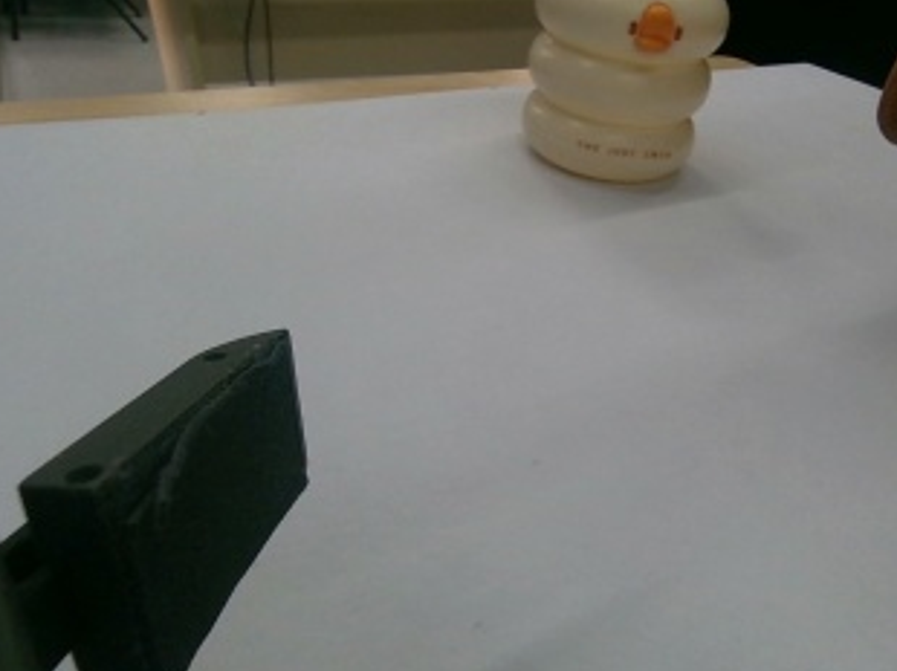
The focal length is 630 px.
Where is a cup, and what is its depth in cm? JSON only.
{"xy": [620, 82], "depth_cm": 31.9}
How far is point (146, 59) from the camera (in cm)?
247.5
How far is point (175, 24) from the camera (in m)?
1.385
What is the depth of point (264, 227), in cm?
27.3
